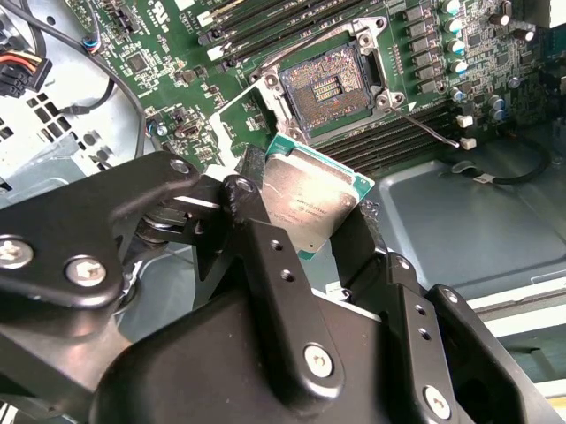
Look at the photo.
How far away does the spot at pixel (295,27) sit from the point where this was shot?
1. 237 mm 2. 59 mm 3. 118 mm
1
70 mm: is the spot at pixel (353,213) farther than that from the camera?
1. Yes 2. No
1
What's the range from the camera to the spot at pixel (500,250)?
1. 413 mm 2. 209 mm 3. 294 mm
2
what depth is the spot at pixel (459,162) at
1. 278 mm 2. 66 mm 3. 135 mm 4. 32 mm
1
Estimate how far the spot at pixel (459,162) lies from the spot at pixel (500,250) in the physical scene.
1. 164 mm 2. 290 mm 3. 53 mm 4. 93 mm
4
What's the distance from my viewpoint to the spot at pixel (534,201)?
1. 385 mm 2. 75 mm 3. 224 mm 4. 130 mm
3
